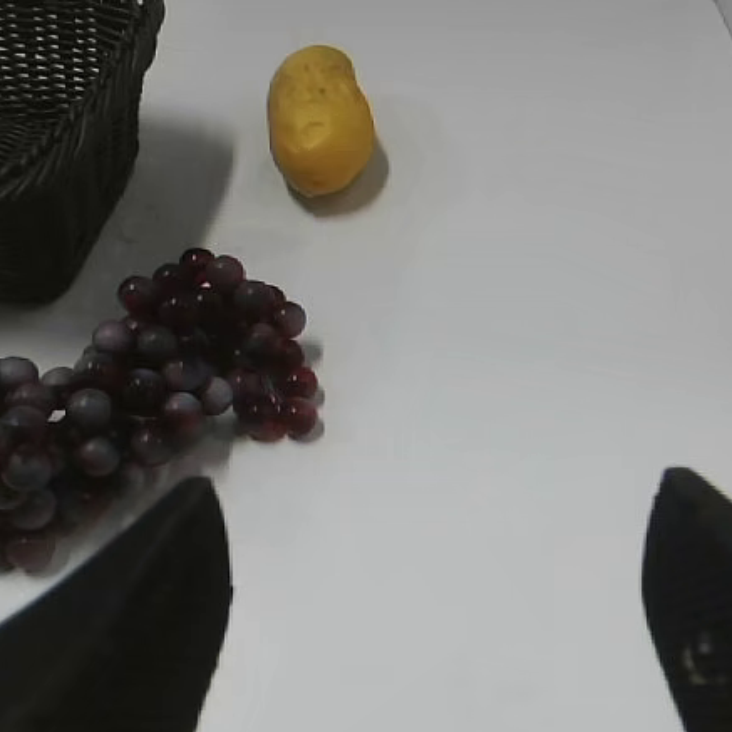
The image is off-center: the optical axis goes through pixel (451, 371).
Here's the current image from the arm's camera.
camera frame (x right, y down, z forward): where is the mango relative to the fingertip point, in cm?
-6.9, -15.9, 31.7

From the gripper's fingertips, what is the position of the grapes, in cm? Axes: x right, y down, z forward.
-12.6, -1.7, 19.0

